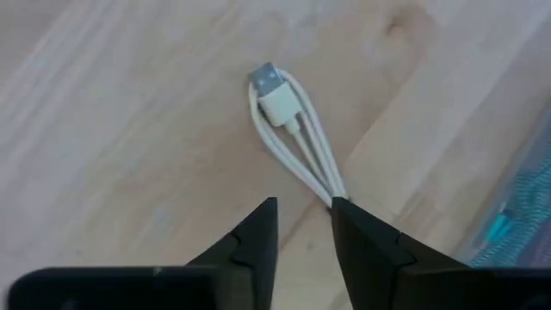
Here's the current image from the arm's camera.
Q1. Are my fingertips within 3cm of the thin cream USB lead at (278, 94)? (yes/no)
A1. No

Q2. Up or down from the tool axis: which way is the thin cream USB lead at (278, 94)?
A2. Up

